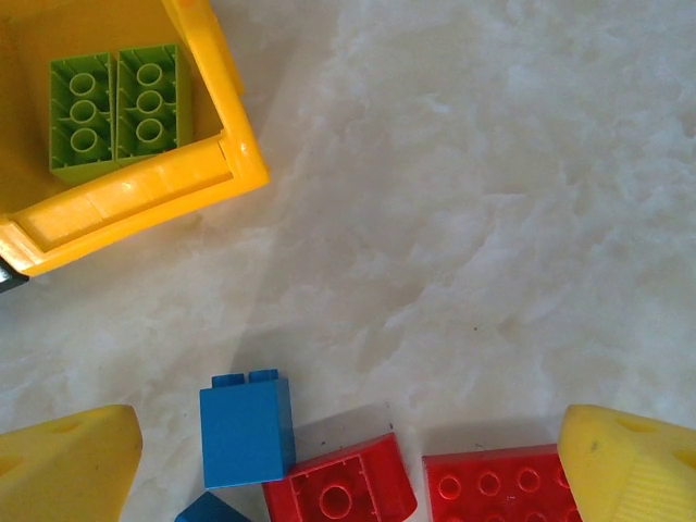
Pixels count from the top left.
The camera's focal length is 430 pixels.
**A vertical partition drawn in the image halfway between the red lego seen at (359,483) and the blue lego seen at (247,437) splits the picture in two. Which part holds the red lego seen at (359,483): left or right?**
right

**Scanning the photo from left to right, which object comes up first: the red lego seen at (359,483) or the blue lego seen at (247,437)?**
the blue lego

